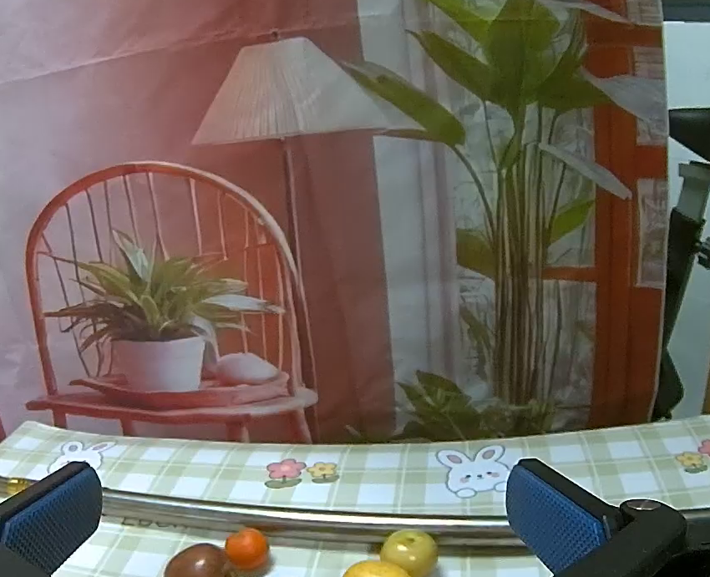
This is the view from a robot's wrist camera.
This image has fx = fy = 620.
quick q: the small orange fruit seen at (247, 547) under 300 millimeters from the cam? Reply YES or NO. NO
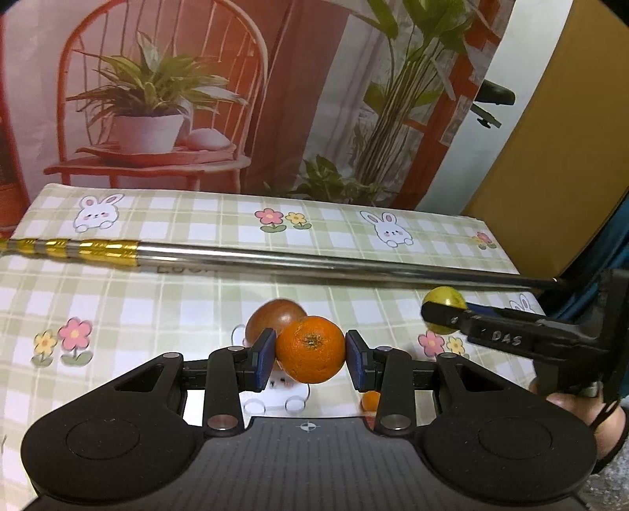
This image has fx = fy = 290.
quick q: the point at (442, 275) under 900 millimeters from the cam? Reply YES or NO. YES
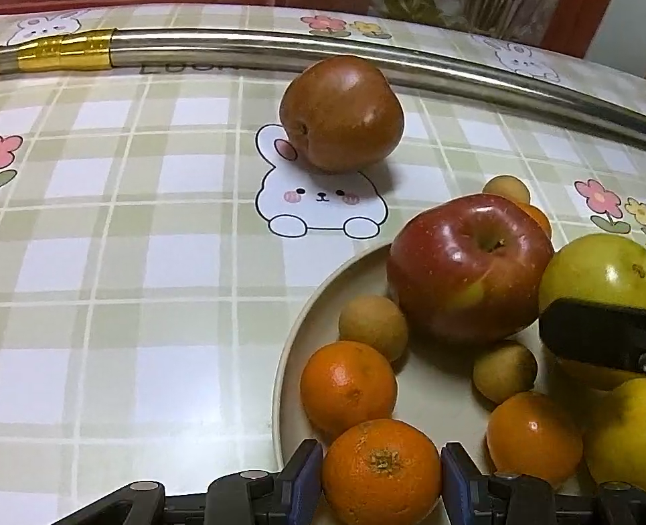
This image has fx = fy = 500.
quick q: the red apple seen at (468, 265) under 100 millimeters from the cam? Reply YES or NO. NO
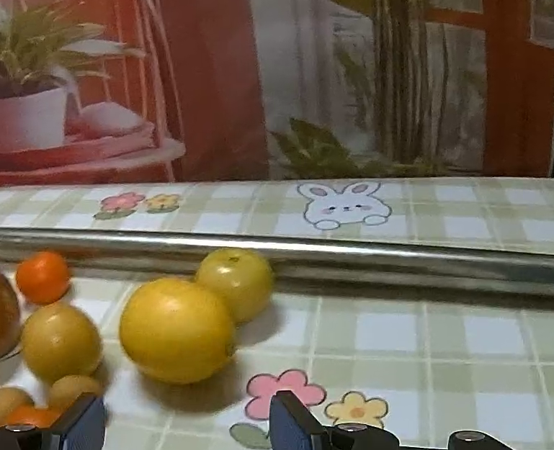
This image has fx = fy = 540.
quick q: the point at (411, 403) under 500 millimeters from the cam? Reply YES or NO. YES
